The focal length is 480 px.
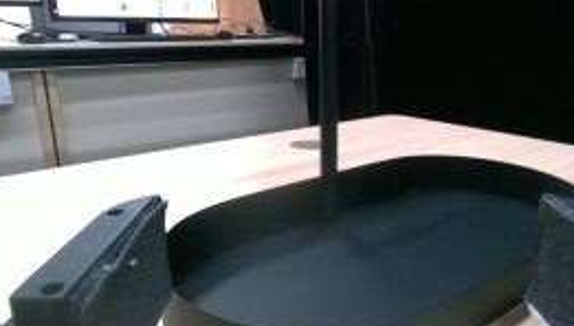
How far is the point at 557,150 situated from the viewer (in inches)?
21.69

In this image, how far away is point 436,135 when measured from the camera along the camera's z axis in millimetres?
630

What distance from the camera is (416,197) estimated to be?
0.388 metres

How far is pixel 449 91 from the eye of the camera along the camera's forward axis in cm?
112.4

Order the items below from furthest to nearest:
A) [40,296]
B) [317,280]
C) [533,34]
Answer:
1. [533,34]
2. [317,280]
3. [40,296]

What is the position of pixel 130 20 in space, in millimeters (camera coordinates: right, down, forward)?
(-521, -473, 1643)

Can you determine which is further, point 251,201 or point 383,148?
point 383,148

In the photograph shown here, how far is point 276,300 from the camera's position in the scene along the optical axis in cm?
24.6

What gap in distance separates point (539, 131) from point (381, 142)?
50.3 cm

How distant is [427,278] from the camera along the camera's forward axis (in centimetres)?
26.5

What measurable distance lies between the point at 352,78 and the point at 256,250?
115.2cm

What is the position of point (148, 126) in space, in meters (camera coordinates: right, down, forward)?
(-0.408, -0.106, 1.434)

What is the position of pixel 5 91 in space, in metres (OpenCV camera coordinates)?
(-0.698, -0.176, 1.214)

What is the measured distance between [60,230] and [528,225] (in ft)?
1.099

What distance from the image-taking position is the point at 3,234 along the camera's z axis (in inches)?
13.21

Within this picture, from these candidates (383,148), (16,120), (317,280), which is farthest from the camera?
(16,120)

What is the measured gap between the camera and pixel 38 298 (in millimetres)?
61

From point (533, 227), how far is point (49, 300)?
1.106 ft

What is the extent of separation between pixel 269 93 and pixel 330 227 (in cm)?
131.0

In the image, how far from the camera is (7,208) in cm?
38.6

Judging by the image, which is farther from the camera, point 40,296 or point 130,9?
point 130,9

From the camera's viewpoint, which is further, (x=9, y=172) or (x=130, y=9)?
(x=130, y=9)

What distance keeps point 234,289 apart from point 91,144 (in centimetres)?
123.7
